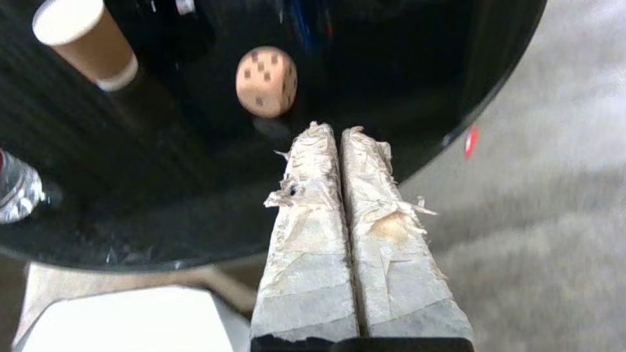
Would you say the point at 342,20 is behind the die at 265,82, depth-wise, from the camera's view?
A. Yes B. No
A.
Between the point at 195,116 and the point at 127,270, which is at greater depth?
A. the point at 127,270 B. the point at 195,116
B.
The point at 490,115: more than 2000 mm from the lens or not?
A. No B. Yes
A.
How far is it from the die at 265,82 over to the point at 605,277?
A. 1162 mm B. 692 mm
B.
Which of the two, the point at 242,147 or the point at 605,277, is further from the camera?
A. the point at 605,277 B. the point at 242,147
A.
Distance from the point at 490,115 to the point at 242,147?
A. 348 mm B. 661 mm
B.
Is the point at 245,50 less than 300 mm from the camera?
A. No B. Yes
A.
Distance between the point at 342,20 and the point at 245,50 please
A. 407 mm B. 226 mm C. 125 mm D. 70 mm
C.
